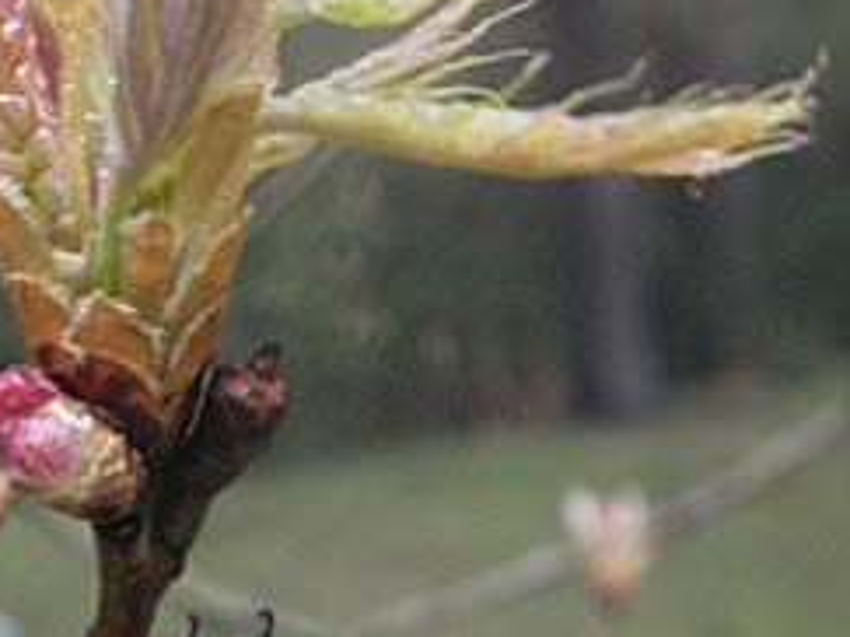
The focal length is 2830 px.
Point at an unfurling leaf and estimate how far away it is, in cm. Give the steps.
Location: (550, 131)
Opposite edges: (264, 124), (802, 138)
Size in pixels = √((802 − 264)² + (138 − 124)²) = 538 px
Actual size ≈ 2.5 cm
Depth = focal length × actual size ÷ size in pixels = 2830 × 2.5 ÷ 538 = 13.2 cm
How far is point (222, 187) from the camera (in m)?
0.130
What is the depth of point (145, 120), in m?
0.128
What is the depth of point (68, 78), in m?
0.131
